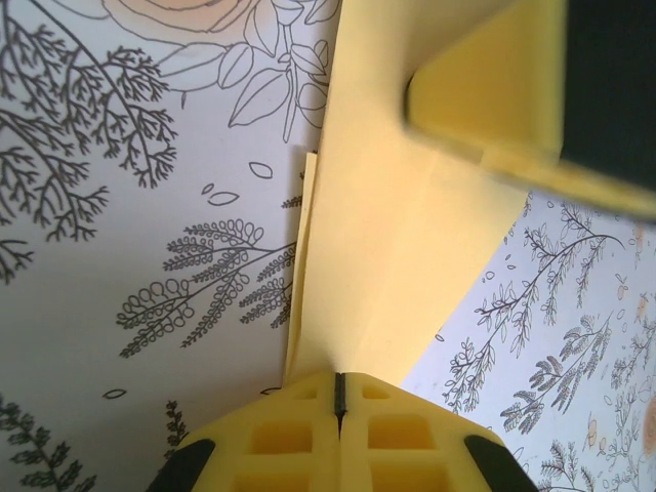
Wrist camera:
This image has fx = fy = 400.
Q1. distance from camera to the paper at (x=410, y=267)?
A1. roughly 11.1 centimeters

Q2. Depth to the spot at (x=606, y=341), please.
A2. roughly 20.8 centimeters

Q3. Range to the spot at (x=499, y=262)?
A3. roughly 14.0 centimeters

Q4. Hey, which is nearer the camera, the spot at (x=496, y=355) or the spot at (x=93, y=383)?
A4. the spot at (x=93, y=383)

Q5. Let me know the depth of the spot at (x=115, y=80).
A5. roughly 6.6 centimeters

